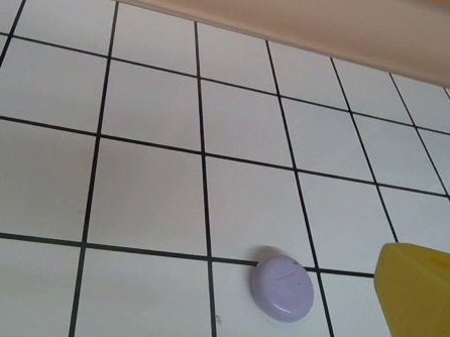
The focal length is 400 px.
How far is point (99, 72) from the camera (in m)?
0.40
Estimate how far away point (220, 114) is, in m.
0.42
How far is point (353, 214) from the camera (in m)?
0.39
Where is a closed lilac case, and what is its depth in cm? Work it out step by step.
Location: (283, 287)
Opposite edges: (261, 309), (297, 261)
Size in the image = sqrt((297 - 261)**2 + (309 - 261)**2) = 60 px
True size ~ 4.7 cm
Depth = focal length * true size / size in the image = 400 * 4.7 / 60 = 31.3 cm
